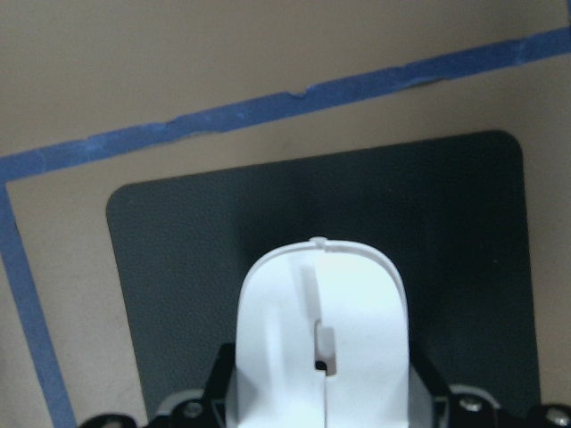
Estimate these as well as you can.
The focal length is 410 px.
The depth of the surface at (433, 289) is 16.9 centimeters.
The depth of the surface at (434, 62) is 16.1 centimeters.
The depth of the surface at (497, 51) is 16.1 centimeters.
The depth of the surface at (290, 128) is 16.3 centimeters.
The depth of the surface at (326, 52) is 16.0 centimeters.
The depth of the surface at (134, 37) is 15.9 centimeters.
